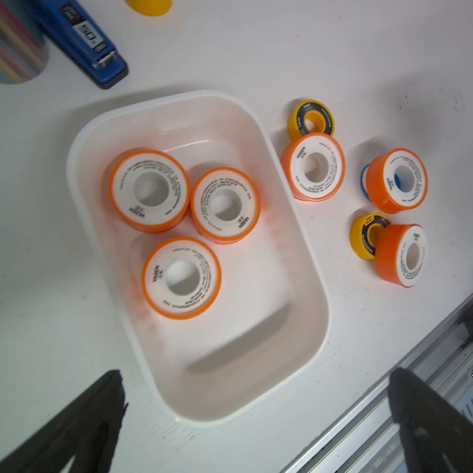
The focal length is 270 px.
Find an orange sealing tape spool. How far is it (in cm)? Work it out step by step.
Position in the image: (149, 184)
Opposite edges: (149, 150), (149, 232)
Size in pixels = 232 − 150 = 82 px
Actual size ≈ 7.1 cm
Distance from the camera = focal length × actual size / size in pixels = 270 × 7.1 / 82 = 23.4 cm
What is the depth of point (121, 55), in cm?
27.5
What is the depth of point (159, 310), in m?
0.235
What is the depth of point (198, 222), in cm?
25.3
